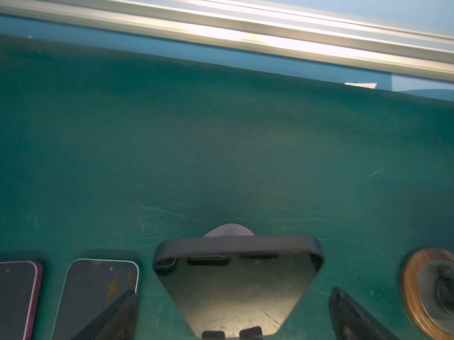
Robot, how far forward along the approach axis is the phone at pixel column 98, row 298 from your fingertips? 64 millimeters.
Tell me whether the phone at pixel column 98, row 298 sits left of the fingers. yes
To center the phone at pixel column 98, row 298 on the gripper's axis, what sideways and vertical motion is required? Left 133 millimeters, down 88 millimeters.
